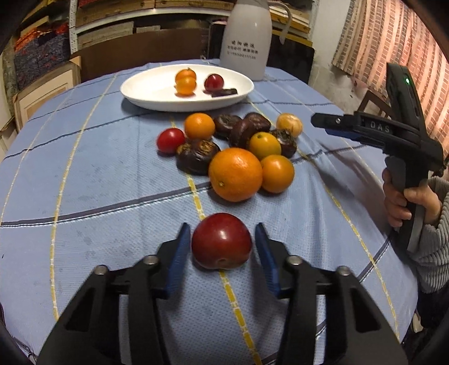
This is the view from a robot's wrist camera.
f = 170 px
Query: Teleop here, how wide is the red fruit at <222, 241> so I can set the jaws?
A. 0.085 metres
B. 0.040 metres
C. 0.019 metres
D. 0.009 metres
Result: B.
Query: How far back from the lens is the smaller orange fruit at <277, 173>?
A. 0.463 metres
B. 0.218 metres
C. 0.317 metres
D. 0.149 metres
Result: D.
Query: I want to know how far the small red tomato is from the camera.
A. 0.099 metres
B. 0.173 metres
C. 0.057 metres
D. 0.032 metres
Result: B.
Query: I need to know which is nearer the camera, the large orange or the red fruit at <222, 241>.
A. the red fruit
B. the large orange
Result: A.
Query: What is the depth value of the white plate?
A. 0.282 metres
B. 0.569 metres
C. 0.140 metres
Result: A.
